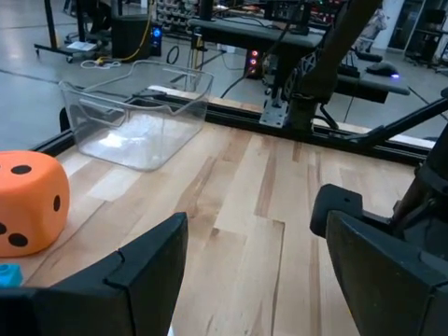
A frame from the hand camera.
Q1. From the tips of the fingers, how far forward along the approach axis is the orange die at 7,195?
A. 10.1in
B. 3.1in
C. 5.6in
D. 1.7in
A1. C.

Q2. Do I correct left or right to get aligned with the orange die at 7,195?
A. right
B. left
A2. B.

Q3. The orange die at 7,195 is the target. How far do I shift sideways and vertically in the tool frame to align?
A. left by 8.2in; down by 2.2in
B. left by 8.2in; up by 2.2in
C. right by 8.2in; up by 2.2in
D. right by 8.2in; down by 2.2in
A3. A.

